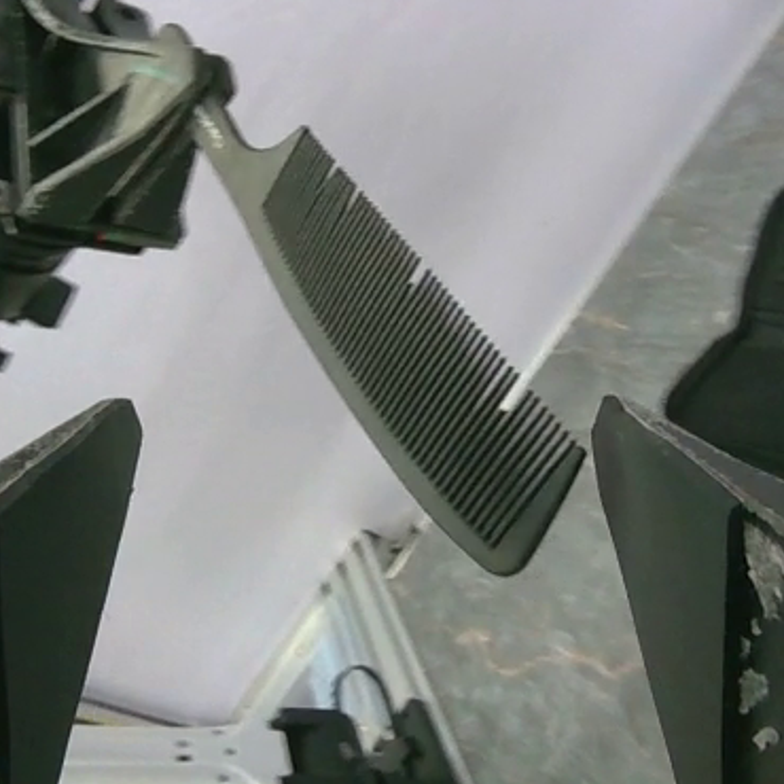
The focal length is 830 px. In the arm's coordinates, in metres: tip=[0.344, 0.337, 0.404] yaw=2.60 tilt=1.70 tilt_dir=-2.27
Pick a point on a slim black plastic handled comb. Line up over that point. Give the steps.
Slim black plastic handled comb: at (416, 371)
Spot straight below the gripper: (420, 446)
Error right in the image ≈ 0.005 m
Error up in the image ≈ 0.013 m
Image right, in the arm's axes = (cos(yaw), sin(yaw)) = (cos(2.60), sin(2.60)) = (-0.857, 0.516)
Image up, in the arm's axes = (-sin(yaw), cos(yaw)) = (-0.516, -0.857)
Move = error right × image right + error up × image up = 0.005 × (-0.857, 0.516) + 0.013 × (-0.516, -0.857) = (-0.011, -0.009) m
New position = tip + move = (0.344, 0.337) + (-0.011, -0.009) = (0.333, 0.328) m
Length of the move = √((-0.011)² + (-0.009)²) = 0.014 m
Lined up before moving (within 0.02 m)? 0.014 < 0.02, so yes
